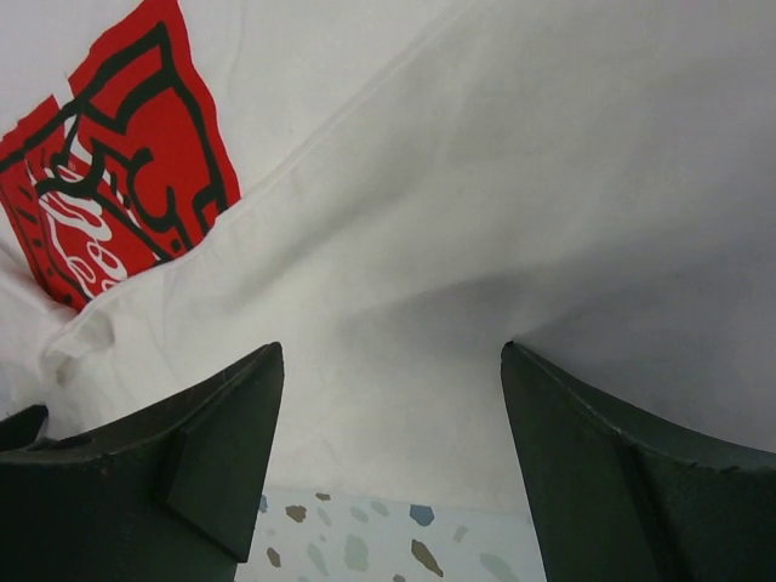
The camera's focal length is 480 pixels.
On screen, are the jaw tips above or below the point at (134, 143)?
below
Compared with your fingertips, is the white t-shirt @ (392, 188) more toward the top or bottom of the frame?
top
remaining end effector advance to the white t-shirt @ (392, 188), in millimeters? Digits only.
43
